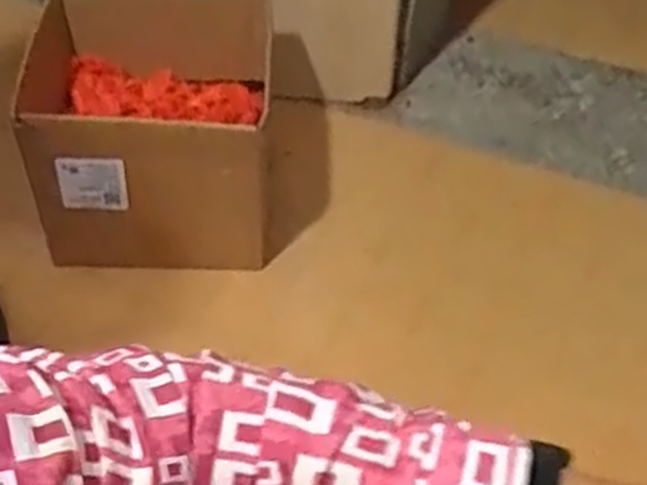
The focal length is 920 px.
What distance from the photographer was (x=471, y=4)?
2.057m

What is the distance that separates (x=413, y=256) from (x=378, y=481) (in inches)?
36.52

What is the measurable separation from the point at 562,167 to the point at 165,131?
2.185 ft

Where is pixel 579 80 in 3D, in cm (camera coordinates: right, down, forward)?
(41.4, -26.5, 155.3)

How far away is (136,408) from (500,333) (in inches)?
38.76

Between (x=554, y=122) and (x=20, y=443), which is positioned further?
(x=554, y=122)

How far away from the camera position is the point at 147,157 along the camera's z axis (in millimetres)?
1062

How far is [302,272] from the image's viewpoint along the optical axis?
1.263 meters

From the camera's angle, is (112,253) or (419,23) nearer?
(112,253)

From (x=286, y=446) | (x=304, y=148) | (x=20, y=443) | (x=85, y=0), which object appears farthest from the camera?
(x=304, y=148)

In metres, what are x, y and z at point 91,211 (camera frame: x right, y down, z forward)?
(-0.296, -0.040, 1.146)

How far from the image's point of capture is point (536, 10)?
5.995ft

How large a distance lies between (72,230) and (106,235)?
1.77 inches

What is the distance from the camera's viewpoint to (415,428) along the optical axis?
1.111ft

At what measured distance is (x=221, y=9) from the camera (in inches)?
48.54

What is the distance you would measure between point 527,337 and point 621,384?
0.410 feet

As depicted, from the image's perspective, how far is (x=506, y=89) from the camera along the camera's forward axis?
1.535 metres

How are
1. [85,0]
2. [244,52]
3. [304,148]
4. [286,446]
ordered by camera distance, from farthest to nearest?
[304,148] > [244,52] > [85,0] > [286,446]

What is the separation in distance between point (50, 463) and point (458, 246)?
1.015 meters

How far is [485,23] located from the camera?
1.779 m

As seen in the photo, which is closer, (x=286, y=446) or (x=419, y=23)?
(x=286, y=446)

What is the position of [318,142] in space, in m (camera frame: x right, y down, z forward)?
(-0.009, -0.159, 1.464)

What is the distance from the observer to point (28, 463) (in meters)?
0.268
